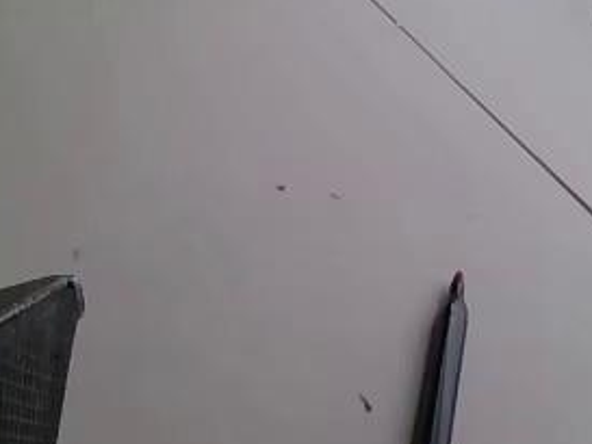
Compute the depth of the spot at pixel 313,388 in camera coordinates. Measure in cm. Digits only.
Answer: 25.5
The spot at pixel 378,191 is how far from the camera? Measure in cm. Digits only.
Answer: 32.5
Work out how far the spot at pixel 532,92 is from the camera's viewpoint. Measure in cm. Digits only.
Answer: 41.3
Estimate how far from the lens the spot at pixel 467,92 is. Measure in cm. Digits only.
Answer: 39.4
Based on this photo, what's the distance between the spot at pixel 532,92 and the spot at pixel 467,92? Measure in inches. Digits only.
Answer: 1.5
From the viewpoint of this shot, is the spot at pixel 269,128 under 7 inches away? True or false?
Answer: False.
